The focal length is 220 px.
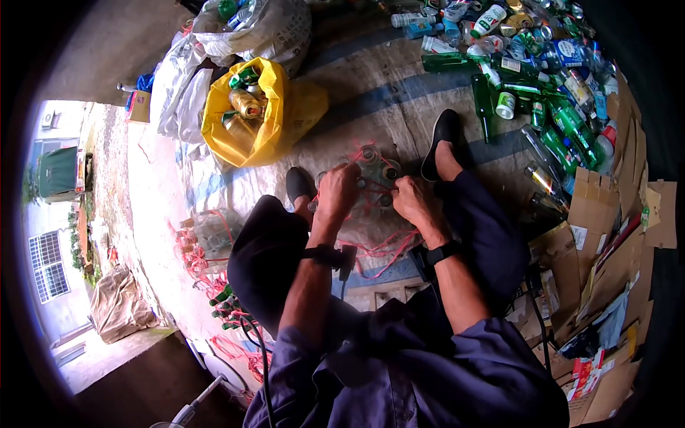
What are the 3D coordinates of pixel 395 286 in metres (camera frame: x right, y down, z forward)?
(0.137, 0.259, 0.748)

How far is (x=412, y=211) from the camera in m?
0.39

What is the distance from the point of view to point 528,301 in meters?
0.54

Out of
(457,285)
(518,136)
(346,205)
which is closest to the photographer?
(457,285)

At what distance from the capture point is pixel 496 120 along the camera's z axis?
622 mm

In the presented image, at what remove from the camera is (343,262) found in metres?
0.40

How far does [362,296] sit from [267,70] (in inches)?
33.81

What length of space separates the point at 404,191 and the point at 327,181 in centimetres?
14.9

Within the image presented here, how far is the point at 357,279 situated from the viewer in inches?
31.69

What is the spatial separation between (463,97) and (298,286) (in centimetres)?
78.9

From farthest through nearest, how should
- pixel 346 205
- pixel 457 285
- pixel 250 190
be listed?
pixel 250 190, pixel 346 205, pixel 457 285

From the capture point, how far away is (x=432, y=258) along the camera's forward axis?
0.36m

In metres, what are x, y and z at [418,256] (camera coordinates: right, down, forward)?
(0.111, 0.076, 0.382)

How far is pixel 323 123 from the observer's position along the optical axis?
29.66 inches

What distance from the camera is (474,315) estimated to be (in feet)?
0.93

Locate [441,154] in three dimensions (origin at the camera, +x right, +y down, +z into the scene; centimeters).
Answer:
(25.3, -18.1, 61.0)

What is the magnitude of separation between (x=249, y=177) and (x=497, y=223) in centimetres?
88.3

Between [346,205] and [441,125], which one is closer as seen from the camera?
[346,205]

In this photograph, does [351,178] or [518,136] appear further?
[518,136]

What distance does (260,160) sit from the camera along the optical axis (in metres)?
0.59

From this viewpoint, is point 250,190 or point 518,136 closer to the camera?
point 518,136

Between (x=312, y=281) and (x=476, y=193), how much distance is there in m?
0.38

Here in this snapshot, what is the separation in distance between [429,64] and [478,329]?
82.0cm
